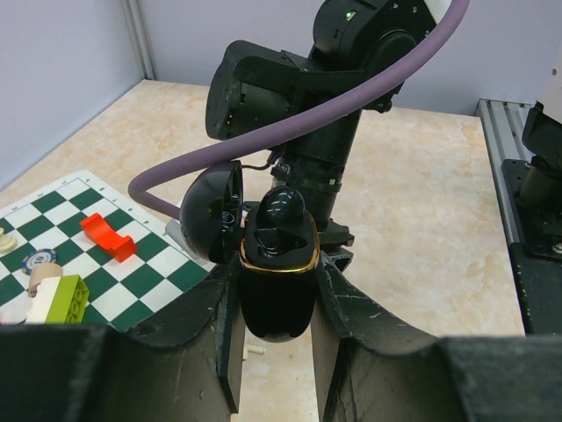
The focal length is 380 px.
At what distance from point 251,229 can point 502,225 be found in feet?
1.61

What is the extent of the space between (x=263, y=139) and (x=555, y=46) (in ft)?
2.48

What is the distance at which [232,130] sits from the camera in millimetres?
267

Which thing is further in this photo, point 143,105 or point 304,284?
point 143,105

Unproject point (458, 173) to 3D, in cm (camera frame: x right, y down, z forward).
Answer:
(27.0, -5.7, 57.7)

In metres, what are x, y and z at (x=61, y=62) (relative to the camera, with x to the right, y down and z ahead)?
(-0.389, -0.262, 0.660)

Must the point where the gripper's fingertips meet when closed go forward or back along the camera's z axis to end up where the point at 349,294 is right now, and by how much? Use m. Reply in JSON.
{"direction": "back", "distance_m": 0.052}

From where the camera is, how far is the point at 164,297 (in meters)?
0.42

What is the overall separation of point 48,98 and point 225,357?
72.4cm

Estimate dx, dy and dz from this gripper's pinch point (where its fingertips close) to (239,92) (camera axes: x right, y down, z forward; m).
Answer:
(-0.026, -0.098, 0.105)

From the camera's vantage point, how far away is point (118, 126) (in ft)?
2.29

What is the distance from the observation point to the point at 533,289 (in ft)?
1.36

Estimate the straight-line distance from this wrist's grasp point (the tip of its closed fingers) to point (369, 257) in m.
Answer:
0.33

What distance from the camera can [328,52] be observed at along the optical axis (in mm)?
280

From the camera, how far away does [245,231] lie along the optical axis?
0.11m

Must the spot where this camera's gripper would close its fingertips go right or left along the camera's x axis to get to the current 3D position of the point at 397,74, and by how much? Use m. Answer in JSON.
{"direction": "right", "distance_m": 0.047}

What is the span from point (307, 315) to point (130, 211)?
1.522ft

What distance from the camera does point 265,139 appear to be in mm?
137

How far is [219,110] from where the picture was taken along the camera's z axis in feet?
0.87

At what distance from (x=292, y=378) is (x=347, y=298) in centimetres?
28.8

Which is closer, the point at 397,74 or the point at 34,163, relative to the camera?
the point at 397,74

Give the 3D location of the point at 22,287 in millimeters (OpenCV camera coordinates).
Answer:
(-296, 87, 426)

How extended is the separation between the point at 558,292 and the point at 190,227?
1.506ft

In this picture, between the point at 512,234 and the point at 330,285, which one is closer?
the point at 330,285

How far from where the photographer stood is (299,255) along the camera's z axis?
0.10 meters

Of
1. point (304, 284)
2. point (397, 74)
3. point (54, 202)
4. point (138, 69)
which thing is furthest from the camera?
point (138, 69)

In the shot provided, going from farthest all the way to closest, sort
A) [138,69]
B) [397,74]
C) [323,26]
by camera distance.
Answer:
[138,69] > [323,26] > [397,74]
